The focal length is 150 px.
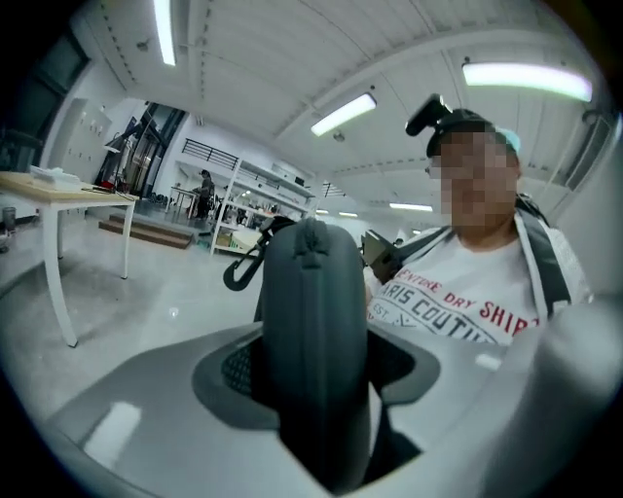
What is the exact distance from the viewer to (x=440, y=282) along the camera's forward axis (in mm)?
192

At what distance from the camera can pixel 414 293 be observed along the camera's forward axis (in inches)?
8.37

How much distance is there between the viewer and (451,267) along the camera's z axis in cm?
19.6

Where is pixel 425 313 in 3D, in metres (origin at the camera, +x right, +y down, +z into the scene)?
(0.163, 0.098, 0.176)

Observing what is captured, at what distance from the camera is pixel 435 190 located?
254.9 centimetres

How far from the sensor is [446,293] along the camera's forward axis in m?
0.173

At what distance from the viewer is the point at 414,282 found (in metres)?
0.228

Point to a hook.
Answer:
[239,274]

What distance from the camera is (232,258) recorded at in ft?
7.957

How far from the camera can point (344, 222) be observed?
5.152 metres
